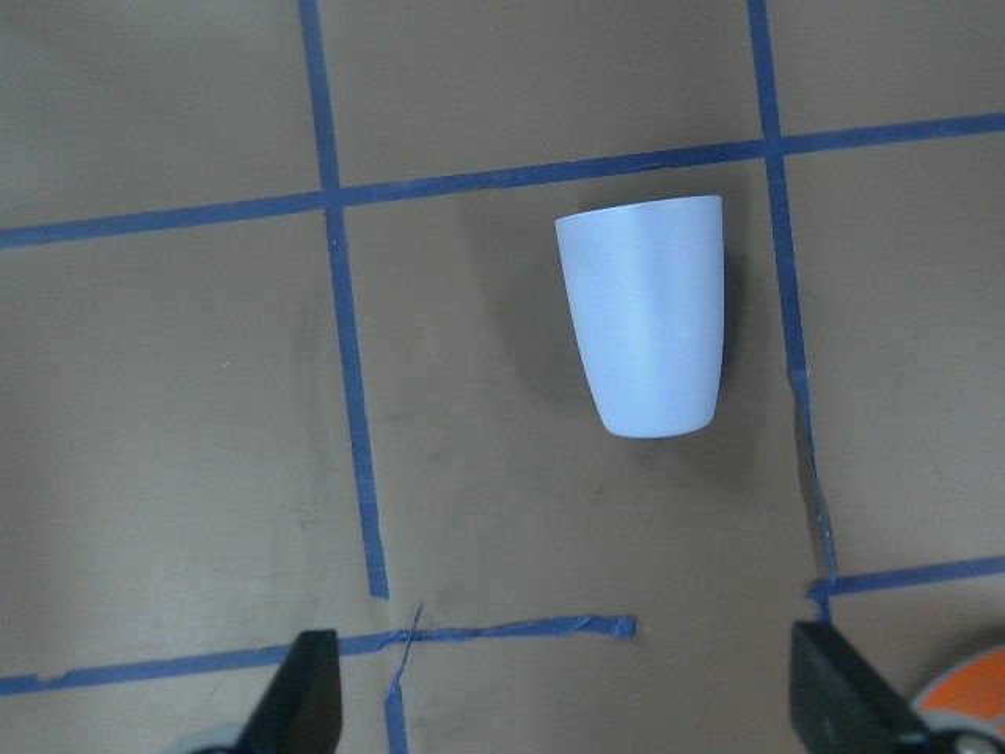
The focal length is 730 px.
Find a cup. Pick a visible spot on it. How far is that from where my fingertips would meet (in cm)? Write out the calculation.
Where the fingertips would meet: pixel (560, 641), depth ≈ 16.0 cm
Cup: pixel (644, 314), depth ≈ 32.3 cm
Forward = object depth - fingertip depth = 32.3 - 16.0 = 16.3 cm
Right of the fingertips ≈ 5.0 cm
Down from the fingertips ≈ -8.6 cm
Total distance = √(forward² + right² + down²) = √(16.3² + 5.0² + (-8.6)²) = 19.1 cm
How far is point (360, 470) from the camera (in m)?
0.390
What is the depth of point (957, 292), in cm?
39.0
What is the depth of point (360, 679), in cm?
39.5
